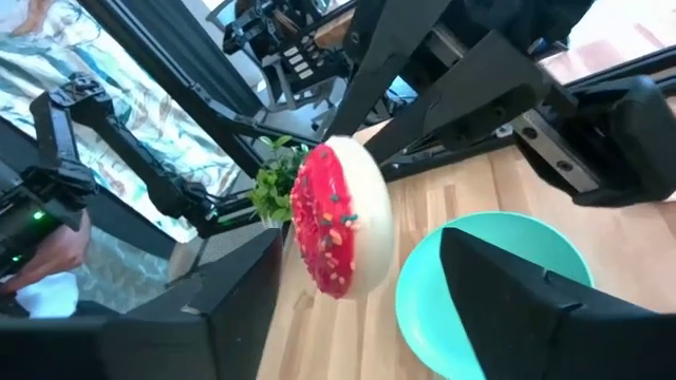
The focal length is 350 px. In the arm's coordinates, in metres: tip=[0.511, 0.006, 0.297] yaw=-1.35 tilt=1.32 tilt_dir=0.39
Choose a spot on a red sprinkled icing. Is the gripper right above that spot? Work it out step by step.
Red sprinkled icing: at (330, 221)
Going straight down, the gripper lands at: (369, 246)
Error right in the picture ≈ -0.001 m
Error up in the picture ≈ -0.007 m (as if seen from straight overhead; perspective puts the point's pixel above the landing spot)
Picture right, in the arm's axes = (cos(yaw), sin(yaw)) = (cos(-1.35), sin(-1.35)) = (0.219, -0.976)
Picture up, in the arm's axes = (-sin(yaw), cos(yaw)) = (0.976, 0.219)
Move = error right × picture right + error up × picture up = -0.001 × (0.219, -0.976) + (-0.007) × (0.976, 0.219) = (-0.007, -0.001) m
New position = tip + move = (0.511, 0.006) + (-0.007, -0.001) = (0.504, 0.005) m
Distance to move = √((-0.007)² + (-0.001)²) = 0.007 m
Lined up (within 0.02 m)? 0.007 < 0.02, so yes
